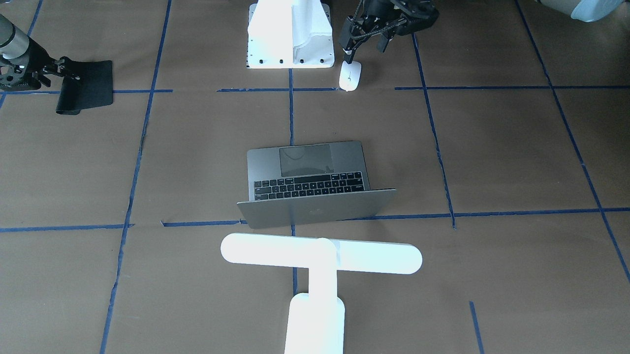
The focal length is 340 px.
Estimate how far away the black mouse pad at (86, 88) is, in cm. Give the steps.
Endpoints: (60, 88), (112, 87)
Actual size ~ 14.2 cm
Size in the image = sqrt((112 - 60)**2 + (88 - 87)**2) = 52 px
Distance from the camera = focal length * actual size / size in the image = 340 * 14.2 / 52 = 92.8 cm
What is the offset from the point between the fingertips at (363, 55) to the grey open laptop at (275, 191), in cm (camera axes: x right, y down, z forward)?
-20.4, 29.8, 12.2
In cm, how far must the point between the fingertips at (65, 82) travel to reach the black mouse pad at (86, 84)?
5.0
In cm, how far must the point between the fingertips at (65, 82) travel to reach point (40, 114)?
10.9
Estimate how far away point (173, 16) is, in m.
1.09
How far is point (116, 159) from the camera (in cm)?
88.3
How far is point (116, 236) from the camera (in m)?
0.81
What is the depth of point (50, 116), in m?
0.93
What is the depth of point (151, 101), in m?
0.96
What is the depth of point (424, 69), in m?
1.06
